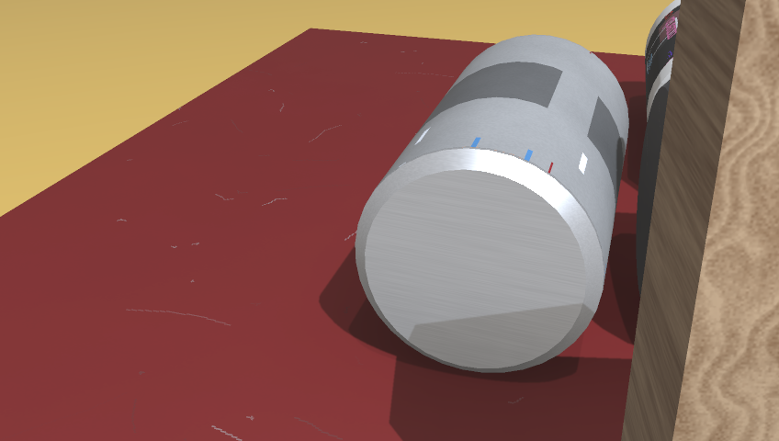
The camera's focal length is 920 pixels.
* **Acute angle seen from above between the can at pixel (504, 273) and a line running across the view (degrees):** 74
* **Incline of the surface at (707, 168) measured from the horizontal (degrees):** 90
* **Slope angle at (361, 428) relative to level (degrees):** 0
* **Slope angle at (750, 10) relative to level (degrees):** 90
